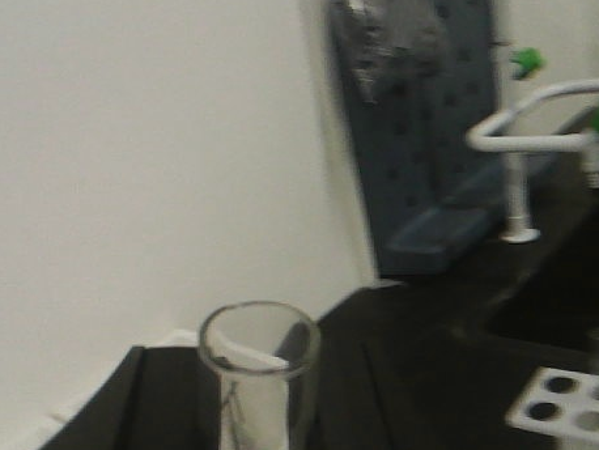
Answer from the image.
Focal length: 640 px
Of the spot at <76, 402> and the spot at <512, 242>, nearest the camera position is the spot at <76, 402>.
The spot at <45, 369> is at a depth of 23.7 inches.
The spot at <217, 203> sits 29.4 inches from the camera.
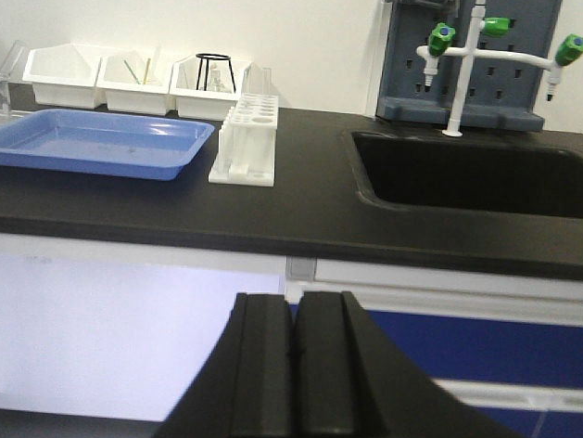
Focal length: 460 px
Of the spot at <221, 417> and the spot at <336, 115>, nearest the camera position is the spot at <221, 417>.
The spot at <386, 59> is at a depth of 45.3 inches.
The spot at <145, 394> sits 45.5 inches from the camera.
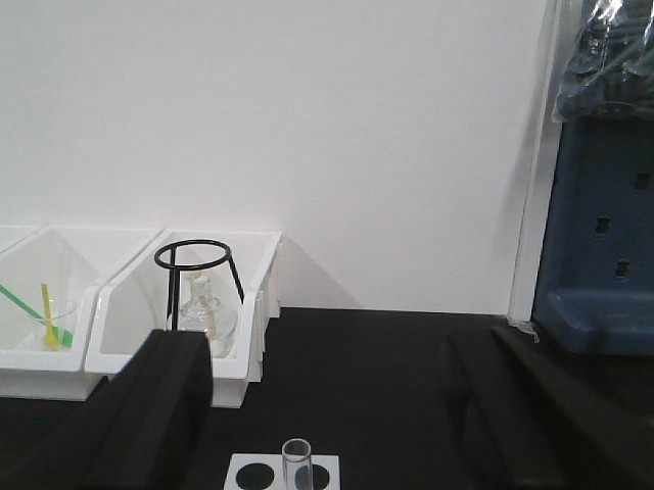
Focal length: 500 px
Of the spot at <454, 419> and the spot at <56, 125>, nearest the camera position is the spot at <454, 419>.
The spot at <355, 131> is at a depth of 24.7 inches.
The spot at <245, 312> sits 19.4 inches from the camera.
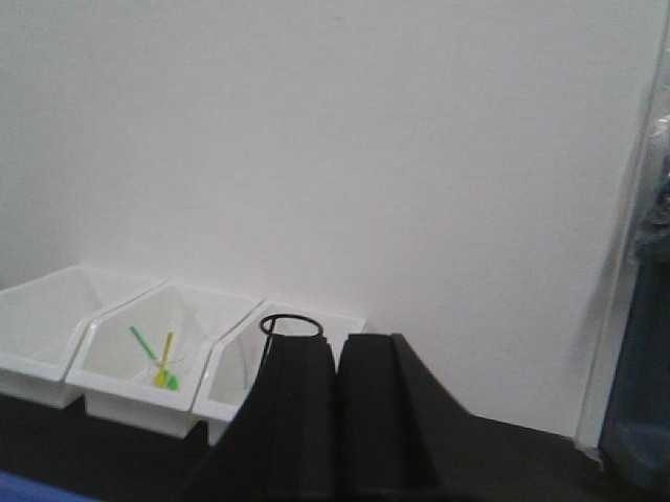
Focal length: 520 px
Of the spot at <578, 21> and the spot at <135, 130>, nearest the camera position is the spot at <578, 21>.
The spot at <557, 378> is at a depth of 28.3 inches.
The spot at <517, 142> sits 26.7 inches from the camera.
